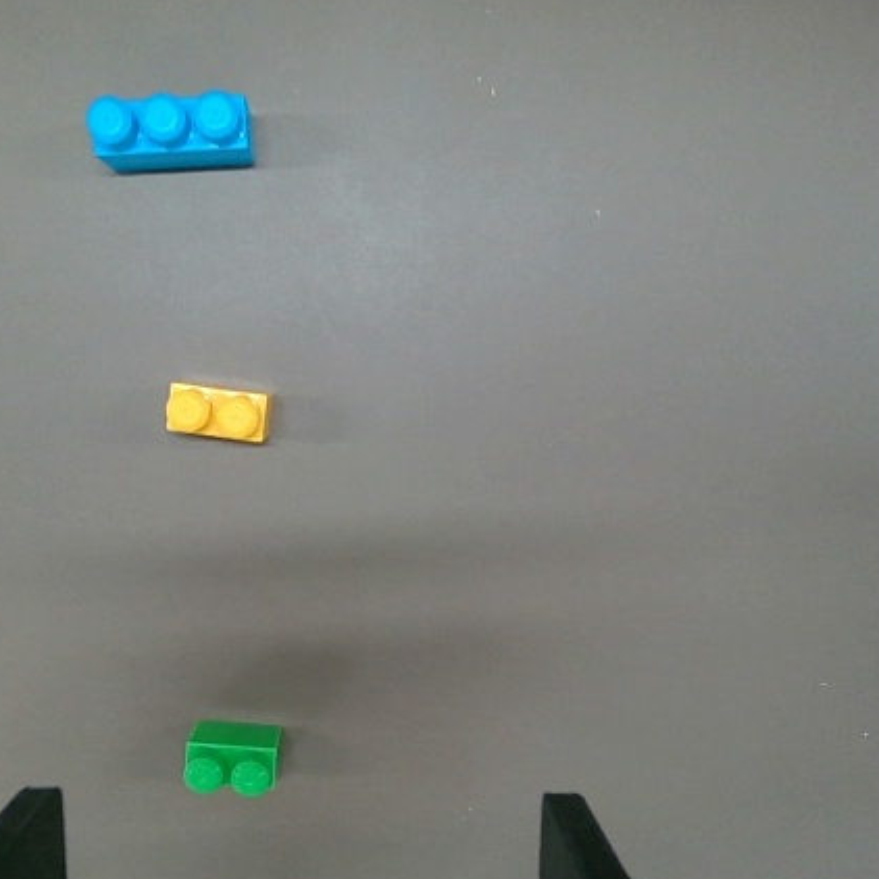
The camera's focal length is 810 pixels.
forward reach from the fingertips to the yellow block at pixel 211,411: 36.6 cm
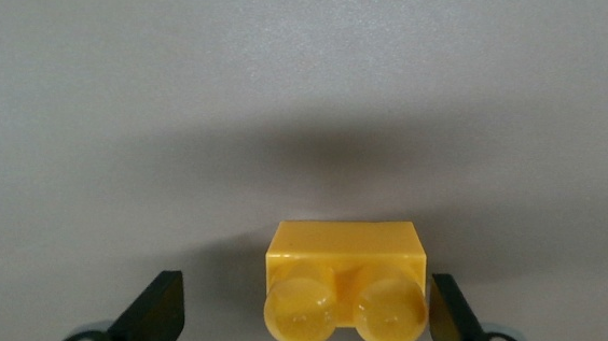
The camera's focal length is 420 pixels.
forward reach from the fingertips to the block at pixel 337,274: 0.7 cm
